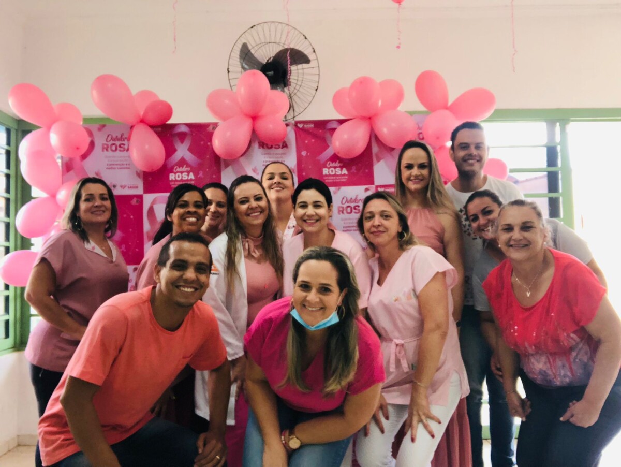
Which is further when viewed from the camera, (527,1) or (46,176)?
(527,1)

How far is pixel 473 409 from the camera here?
237 cm

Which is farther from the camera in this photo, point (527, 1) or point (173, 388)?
point (527, 1)

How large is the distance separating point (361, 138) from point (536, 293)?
53.2 inches

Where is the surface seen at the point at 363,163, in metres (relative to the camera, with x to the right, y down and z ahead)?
(0.34, -0.45, 2.81)

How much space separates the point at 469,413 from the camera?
2.38 metres

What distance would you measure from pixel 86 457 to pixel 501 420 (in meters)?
1.97

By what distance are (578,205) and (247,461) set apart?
326 cm

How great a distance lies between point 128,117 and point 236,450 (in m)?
2.02

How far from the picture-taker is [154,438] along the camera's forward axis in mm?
1756

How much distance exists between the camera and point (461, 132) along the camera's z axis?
250 centimetres

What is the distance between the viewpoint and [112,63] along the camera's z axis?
3.54 m

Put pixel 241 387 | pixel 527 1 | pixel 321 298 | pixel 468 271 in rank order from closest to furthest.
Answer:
1. pixel 321 298
2. pixel 241 387
3. pixel 468 271
4. pixel 527 1

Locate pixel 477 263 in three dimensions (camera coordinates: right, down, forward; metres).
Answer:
(0.88, 0.16, 2.32)

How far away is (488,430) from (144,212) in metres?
3.00

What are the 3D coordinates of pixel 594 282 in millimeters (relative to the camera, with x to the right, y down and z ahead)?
(1121, 195, 1731)

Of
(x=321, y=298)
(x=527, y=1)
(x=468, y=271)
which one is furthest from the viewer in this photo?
(x=527, y=1)

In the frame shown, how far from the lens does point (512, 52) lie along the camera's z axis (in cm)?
352

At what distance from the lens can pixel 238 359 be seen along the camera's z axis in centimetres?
212

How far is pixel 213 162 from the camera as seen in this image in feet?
9.26

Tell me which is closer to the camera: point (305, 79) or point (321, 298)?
point (321, 298)

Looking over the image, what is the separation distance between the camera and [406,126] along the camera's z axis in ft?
8.70

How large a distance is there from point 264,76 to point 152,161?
2.80ft
